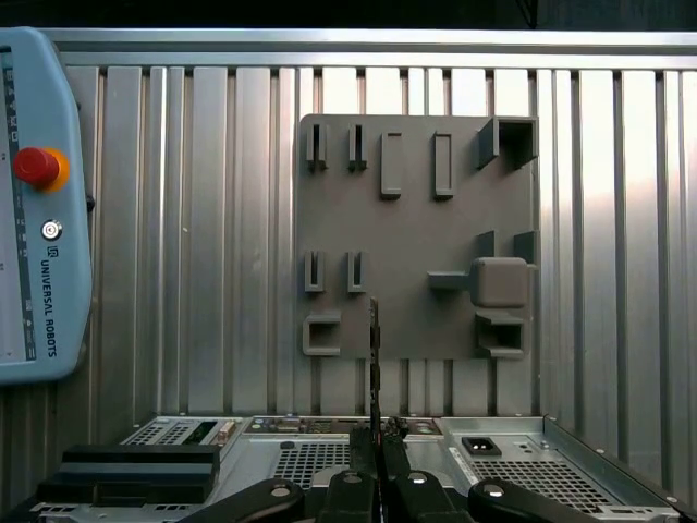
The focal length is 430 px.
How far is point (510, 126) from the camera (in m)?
0.357
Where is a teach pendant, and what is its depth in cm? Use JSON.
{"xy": [45, 208], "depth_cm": 34.7}
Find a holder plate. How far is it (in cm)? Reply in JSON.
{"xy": [413, 239], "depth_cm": 38.2}
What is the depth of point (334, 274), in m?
0.381
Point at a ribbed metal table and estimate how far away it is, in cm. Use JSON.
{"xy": [197, 239], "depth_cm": 38.7}
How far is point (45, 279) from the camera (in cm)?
34.8
